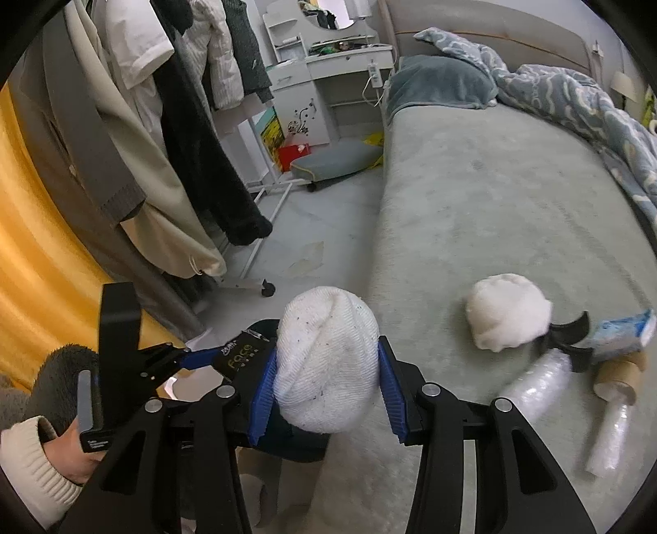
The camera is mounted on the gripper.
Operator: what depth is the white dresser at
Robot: 42.2 in
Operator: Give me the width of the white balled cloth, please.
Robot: 1.6 in
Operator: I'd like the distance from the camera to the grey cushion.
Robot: 46.2 in
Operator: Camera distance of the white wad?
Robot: 5.4 in
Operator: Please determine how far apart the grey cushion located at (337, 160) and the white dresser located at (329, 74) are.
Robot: 21.9 in
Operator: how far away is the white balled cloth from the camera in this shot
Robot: 3.6 in
